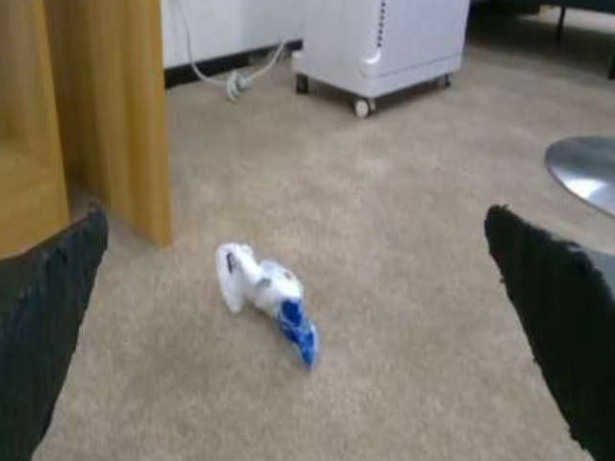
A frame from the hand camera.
The spot at pixel [454, 379] has a depth from the camera of 60.6 cm.
From the look of it, the spot at pixel [305, 86] is 153.4 cm from the camera.
Checking the spot at pixel [360, 78] against the spot at pixel [353, 153], the farther from the camera turns out to be the spot at pixel [360, 78].
In camera coordinates, the spot at pixel [574, 198] has a depth of 104.8 cm.
From the look of it, the spot at pixel [563, 288] is 9.8 cm from the camera.
From where the picture was taken, the spot at pixel [236, 135] is about 120.3 cm away.
